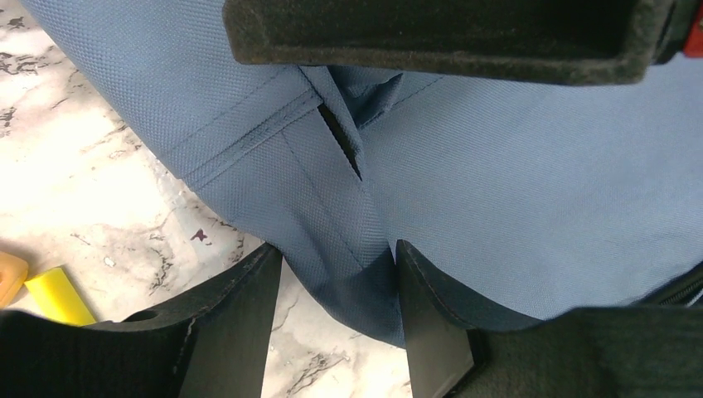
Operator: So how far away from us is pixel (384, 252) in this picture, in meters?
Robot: The depth is 0.131 meters.
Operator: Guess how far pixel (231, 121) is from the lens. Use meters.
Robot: About 0.119 meters from the camera.
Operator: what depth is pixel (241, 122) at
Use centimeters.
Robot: I'd estimate 11.9 centimeters.
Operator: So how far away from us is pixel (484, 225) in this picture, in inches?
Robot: Approximately 7.1 inches.
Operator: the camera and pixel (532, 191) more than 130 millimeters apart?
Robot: Yes
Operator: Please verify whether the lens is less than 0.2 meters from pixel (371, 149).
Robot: Yes
